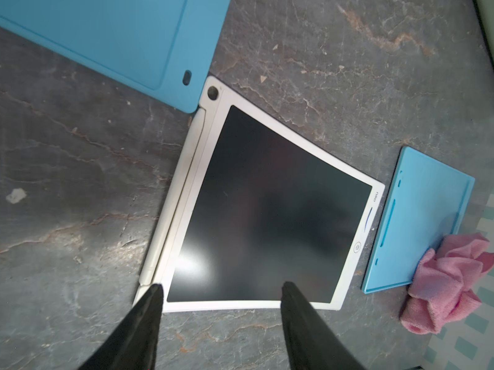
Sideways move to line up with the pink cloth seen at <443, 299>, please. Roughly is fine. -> Roughly 0.34 m to the right for the pink cloth.
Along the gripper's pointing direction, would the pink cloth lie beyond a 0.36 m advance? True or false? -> false
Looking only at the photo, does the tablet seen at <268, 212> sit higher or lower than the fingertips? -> The tablet seen at <268, 212> is higher in the photo.
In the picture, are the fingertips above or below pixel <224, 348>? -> The fingertips appear above pixel <224, 348> in the picture.
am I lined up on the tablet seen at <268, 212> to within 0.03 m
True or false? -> false
